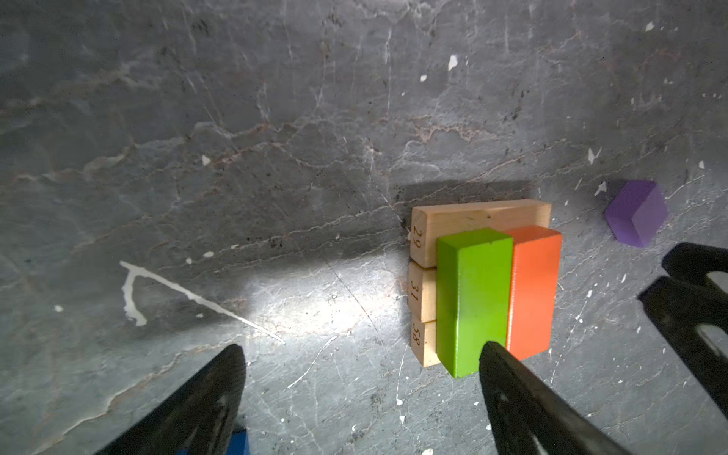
From the camera, which is not to the right of the other, the tan wooden block located at <423, 277> or the purple block located at <635, 214>?
the tan wooden block
Would a robot that believes the tan wooden block located at <423, 277> is further left than the purple block located at <635, 214> in this view be mistaken?
no
